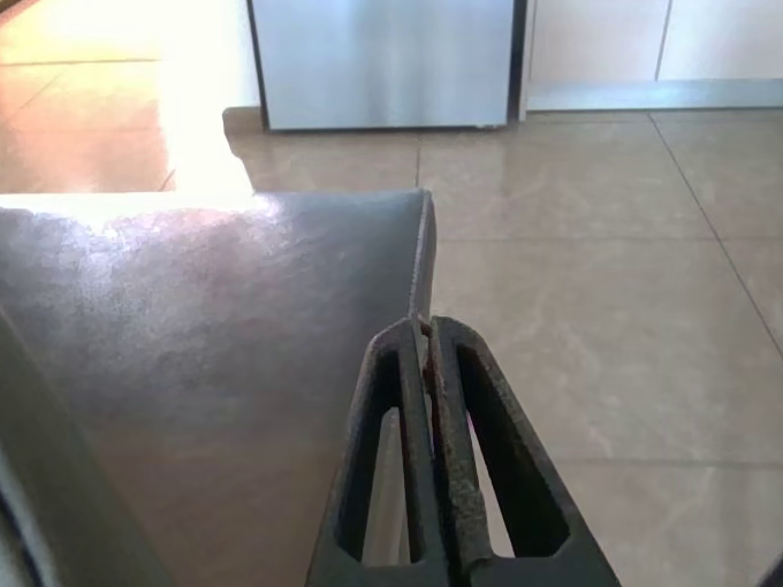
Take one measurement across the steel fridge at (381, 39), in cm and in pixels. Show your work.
Actual size ≈ 63.7 cm
Edges: (252, 39), (517, 39)
Size in the image = 517 - 252 = 265 px
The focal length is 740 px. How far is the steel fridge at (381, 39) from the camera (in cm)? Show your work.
Distance = focal length * actual size / size in the image = 740 * 63.7 / 265 = 177.9 cm
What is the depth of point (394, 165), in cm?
179.3
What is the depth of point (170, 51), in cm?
253.2
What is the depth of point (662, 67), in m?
1.87
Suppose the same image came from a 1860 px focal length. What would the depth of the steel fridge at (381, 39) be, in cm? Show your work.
Distance = focal length * actual size / size in the image = 1860 * 63.7 / 265 = 447.1 cm
